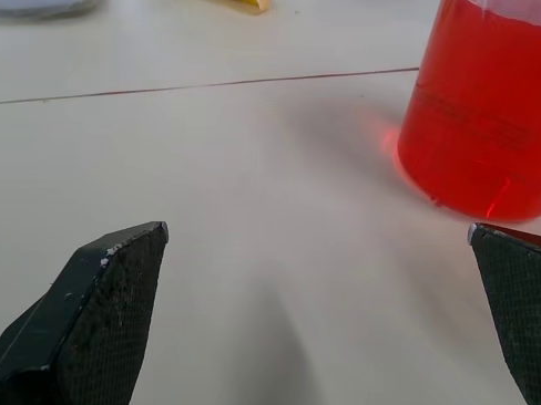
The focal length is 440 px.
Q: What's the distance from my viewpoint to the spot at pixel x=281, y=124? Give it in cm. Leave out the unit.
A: 23.2
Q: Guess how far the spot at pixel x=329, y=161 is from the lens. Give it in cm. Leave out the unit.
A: 21.3
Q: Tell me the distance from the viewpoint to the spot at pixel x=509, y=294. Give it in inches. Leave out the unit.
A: 3.3
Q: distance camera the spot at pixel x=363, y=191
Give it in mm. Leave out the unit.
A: 198
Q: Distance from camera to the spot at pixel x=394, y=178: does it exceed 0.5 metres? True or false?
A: False
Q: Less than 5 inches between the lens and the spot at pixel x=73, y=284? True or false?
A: True
